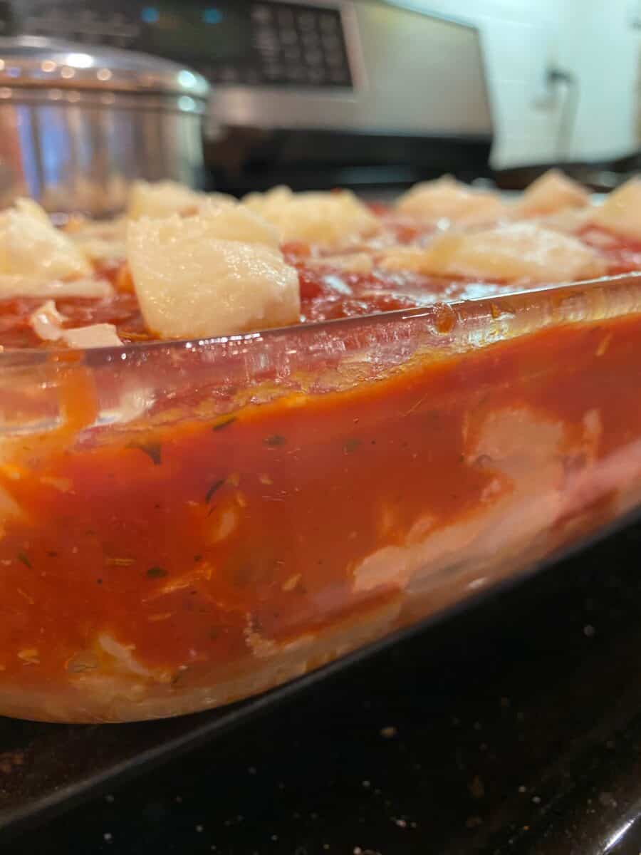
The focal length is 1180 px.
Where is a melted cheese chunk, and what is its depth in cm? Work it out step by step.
Position in the image: (501, 256)
Opposite edges: (384, 256), (597, 256)
Apparent span = 597 − 384 = 213 px
Actual span ≈ 4.2 cm
Depth = focal length × actual span / apparent span = 1180 × 4.2 / 213 = 23.3 cm
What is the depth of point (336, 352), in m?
0.168
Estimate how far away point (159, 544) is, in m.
0.170
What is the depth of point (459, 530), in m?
0.200
